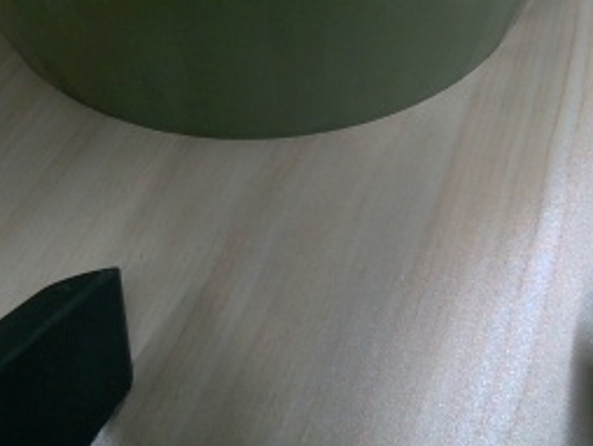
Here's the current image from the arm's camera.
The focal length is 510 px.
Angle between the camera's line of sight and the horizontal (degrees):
60
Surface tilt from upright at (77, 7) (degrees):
1
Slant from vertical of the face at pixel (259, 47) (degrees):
3
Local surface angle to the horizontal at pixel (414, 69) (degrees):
87
